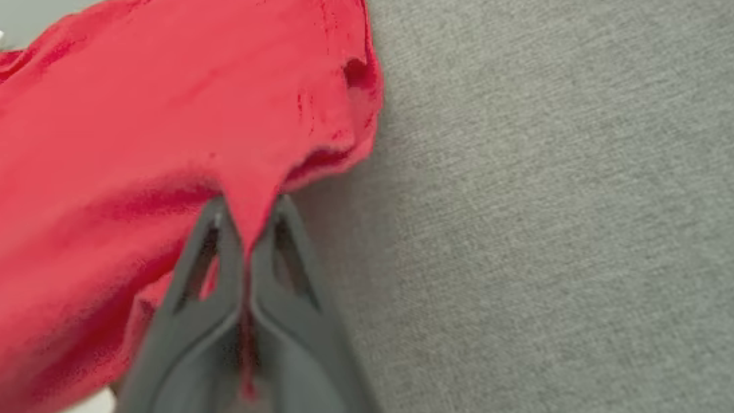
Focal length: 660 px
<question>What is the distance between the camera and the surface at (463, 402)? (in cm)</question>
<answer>16.9 cm</answer>
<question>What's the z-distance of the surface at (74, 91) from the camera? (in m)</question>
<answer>0.305 m</answer>
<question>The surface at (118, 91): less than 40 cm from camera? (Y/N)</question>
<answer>Y</answer>
